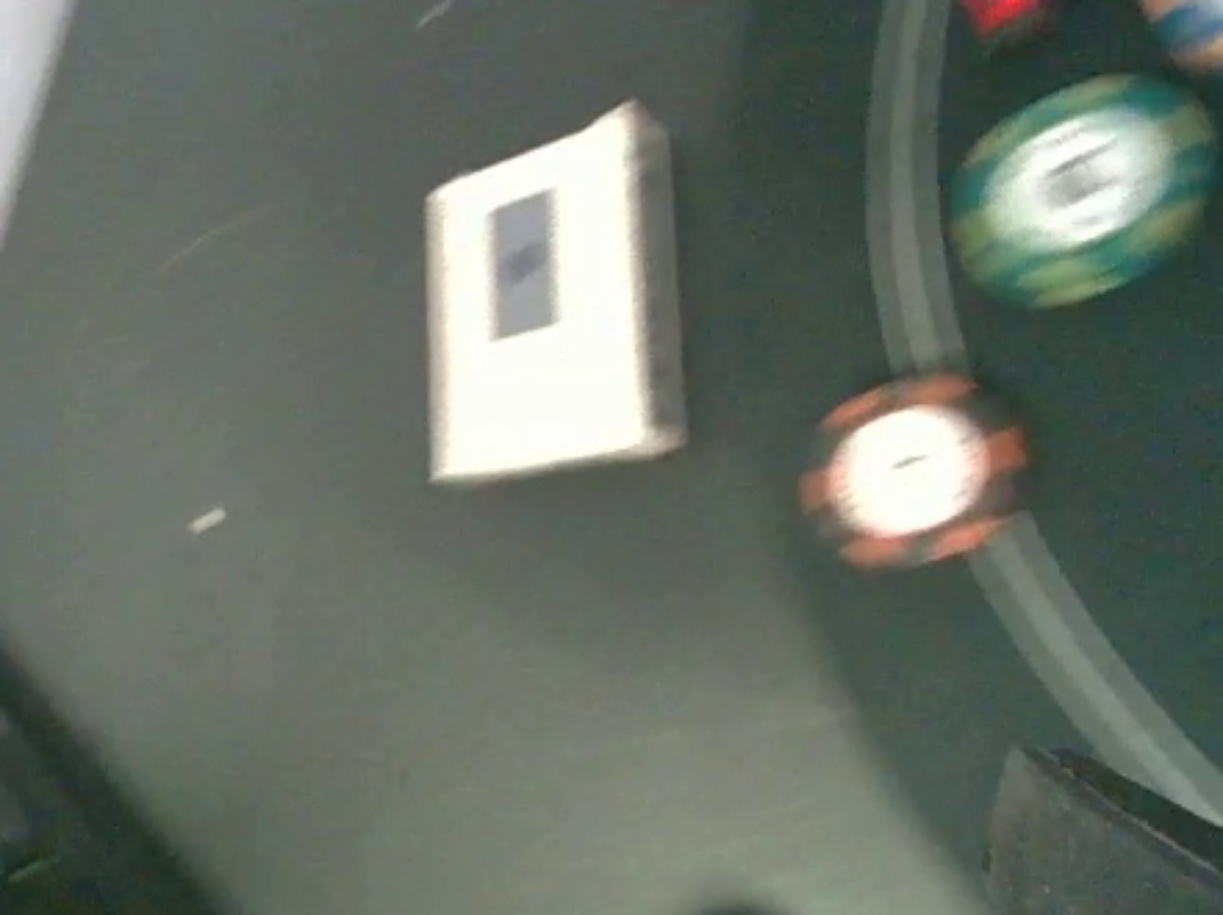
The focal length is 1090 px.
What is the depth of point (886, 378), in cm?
24.8
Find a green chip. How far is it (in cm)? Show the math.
Position in the image: (1085, 189)
Edge pixels: (1040, 101), (1130, 282)
Span in pixels = sqrt((1130 - 1040)**2 + (282 - 101)**2) = 202 px
Actual span ~ 4.1 cm
Depth = focal length * actual span / span in pixels = 1090 * 4.1 / 202 = 22.1 cm
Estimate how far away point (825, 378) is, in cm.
25.8
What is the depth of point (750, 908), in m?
0.25
